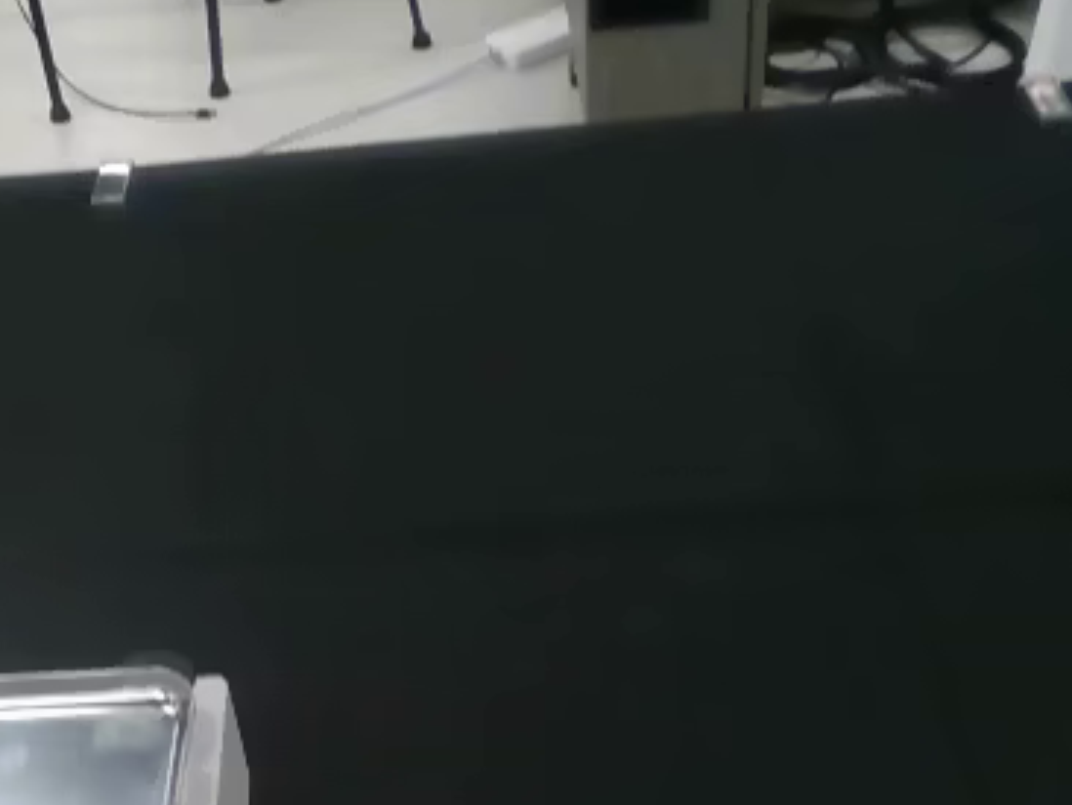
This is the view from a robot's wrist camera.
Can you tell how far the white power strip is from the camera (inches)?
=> 97.5
